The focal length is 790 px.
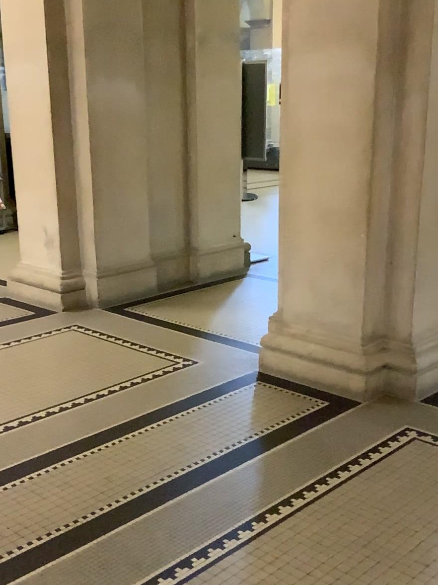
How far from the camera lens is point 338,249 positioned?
4141 millimetres

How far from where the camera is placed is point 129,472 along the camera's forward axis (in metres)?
3.32

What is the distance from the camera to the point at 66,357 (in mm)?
4747

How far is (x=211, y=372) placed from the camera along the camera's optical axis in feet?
14.8

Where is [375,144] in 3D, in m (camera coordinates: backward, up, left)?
(-4.00, 0.74, -0.79)

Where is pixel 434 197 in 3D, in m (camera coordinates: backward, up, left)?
(-4.17, 0.50, -1.13)

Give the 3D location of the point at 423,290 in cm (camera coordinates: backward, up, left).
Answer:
(-420, 1, -108)

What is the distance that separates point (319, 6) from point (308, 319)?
1596mm

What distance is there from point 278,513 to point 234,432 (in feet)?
2.59

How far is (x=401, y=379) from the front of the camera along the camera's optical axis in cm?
414

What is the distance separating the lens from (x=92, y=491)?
315cm

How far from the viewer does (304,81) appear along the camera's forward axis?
4.09 meters

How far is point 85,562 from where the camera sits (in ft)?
8.72

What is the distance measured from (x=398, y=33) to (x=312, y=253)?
1166 millimetres

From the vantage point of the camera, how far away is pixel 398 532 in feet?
9.30
